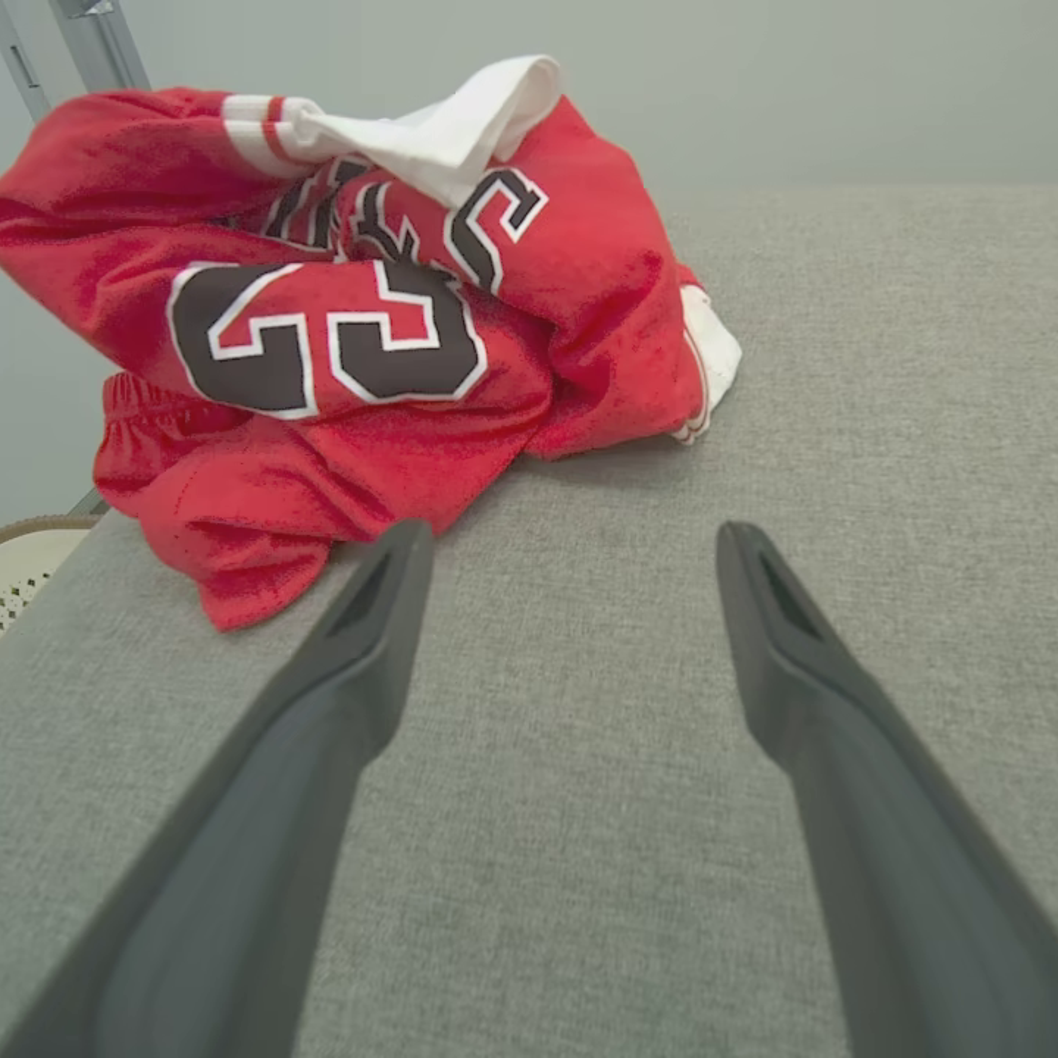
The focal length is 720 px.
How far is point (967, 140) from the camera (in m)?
0.65
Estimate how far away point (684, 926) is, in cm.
15.0
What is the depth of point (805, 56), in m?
0.63
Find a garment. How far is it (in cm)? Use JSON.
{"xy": [369, 335], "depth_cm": 20.3}
